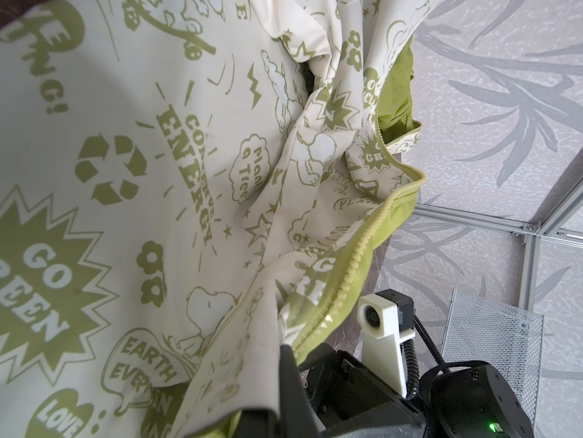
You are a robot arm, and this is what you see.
The camera is separated from the surface at <208, 58> by 5 in.
A straight line from the surface at <86, 285> to the surface at <241, 105> would be 4 in long.
Relative to the camera, the surface at <86, 285> sits at a depth of 4 in.
Looking through the camera, the surface at <76, 279> is about 3 in away.
The z-distance from the camera to the surface at <466, 74> is 20 in.
The distance separating the surface at <76, 279> and the surface at <278, 95> is roughly 6 in.
Of the two, the surface at <278, 95> and the surface at <41, 153>, the farther is the surface at <278, 95>.
The distance between the lens and the surface at <241, 105> is 6 in.
